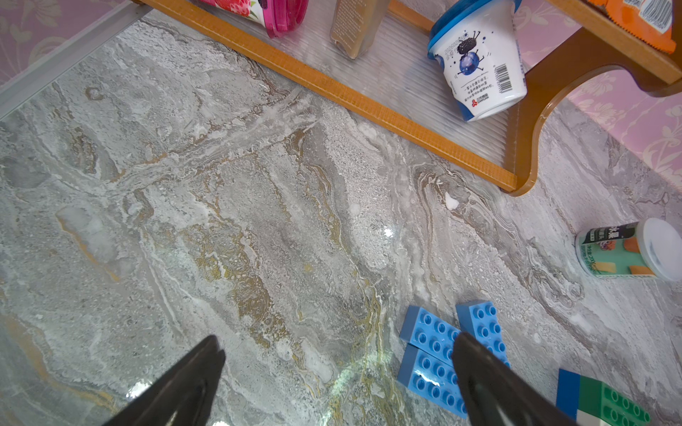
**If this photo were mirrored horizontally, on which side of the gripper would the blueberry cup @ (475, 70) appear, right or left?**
Left.

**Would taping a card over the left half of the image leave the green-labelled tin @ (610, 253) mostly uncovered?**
Yes.

